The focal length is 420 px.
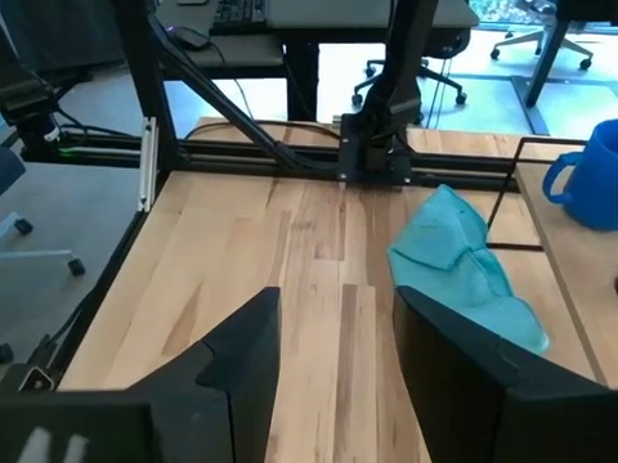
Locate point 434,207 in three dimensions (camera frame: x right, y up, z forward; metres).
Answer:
(0.195, 0.037, 0.652)

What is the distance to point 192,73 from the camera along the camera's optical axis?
61.9 cm

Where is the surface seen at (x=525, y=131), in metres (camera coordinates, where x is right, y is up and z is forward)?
(1.288, 0.593, 2.487)

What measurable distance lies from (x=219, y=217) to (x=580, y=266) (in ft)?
1.607

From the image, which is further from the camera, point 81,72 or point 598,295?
point 81,72

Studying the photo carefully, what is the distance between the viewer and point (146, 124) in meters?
0.681

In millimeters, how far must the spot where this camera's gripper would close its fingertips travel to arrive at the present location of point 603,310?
375

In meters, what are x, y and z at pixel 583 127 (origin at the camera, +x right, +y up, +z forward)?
(1.649, 0.623, 2.512)

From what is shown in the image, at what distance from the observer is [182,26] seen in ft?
3.333

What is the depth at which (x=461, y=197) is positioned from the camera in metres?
0.662

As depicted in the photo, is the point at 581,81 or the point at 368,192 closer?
the point at 368,192

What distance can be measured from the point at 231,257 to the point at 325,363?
0.696 feet

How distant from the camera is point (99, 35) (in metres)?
2.782

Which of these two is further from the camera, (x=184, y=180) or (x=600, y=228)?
(x=184, y=180)

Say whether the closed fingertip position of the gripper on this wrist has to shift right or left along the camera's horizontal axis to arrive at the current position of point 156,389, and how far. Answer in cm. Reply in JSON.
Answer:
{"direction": "left", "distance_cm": 3.0}

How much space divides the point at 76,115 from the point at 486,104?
2588 mm

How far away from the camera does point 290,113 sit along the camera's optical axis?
3.416 feet

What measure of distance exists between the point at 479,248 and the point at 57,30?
311.7 cm

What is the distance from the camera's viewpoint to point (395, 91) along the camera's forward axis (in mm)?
593

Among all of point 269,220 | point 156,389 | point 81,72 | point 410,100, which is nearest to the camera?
point 156,389

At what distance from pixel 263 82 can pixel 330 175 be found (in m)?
0.512

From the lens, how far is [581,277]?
40.5 cm

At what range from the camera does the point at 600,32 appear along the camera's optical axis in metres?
3.395

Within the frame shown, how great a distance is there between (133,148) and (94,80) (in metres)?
2.552

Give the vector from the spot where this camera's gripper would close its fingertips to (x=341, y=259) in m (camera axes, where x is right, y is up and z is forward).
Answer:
(0.039, -0.022, 0.504)

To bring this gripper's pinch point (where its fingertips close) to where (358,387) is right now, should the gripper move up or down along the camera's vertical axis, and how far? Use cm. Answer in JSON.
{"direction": "down", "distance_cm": 16.0}

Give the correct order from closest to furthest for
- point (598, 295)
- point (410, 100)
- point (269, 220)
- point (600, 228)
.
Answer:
1. point (598, 295)
2. point (600, 228)
3. point (410, 100)
4. point (269, 220)
